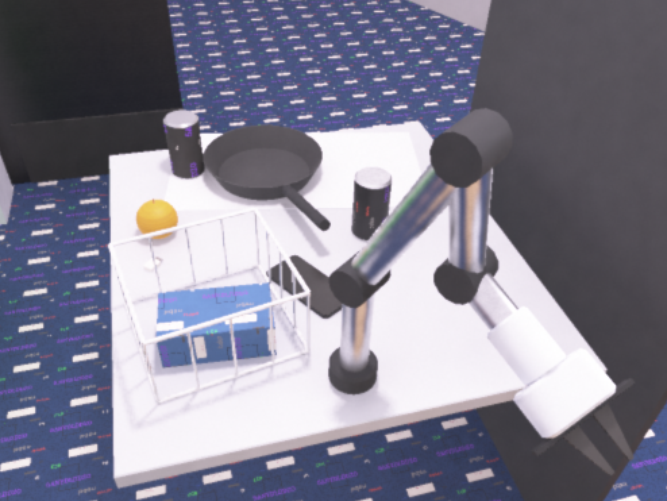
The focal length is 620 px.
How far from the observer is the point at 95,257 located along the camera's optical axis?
2.176 meters

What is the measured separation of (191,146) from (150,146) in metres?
1.425

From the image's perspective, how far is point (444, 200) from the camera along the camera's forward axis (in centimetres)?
60.0

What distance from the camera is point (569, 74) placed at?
112.0cm

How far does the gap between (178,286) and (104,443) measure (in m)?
0.823

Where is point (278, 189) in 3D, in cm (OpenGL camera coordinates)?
(-10.4, 11.5, -118.3)

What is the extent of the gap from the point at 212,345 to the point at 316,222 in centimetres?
29.1

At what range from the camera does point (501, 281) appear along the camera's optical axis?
105.4 cm

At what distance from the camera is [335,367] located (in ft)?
2.806

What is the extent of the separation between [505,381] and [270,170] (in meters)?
0.653

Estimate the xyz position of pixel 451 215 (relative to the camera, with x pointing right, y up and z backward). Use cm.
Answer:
(11.9, 3.5, -62.6)

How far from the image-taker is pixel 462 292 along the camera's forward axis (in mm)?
694

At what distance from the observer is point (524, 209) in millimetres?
1329

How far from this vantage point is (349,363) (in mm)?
841

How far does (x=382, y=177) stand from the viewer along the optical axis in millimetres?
1068

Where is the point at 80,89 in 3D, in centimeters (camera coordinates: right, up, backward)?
(-93.9, 59.5, -233.4)

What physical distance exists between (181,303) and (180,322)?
0.038 meters

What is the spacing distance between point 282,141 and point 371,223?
0.361 metres
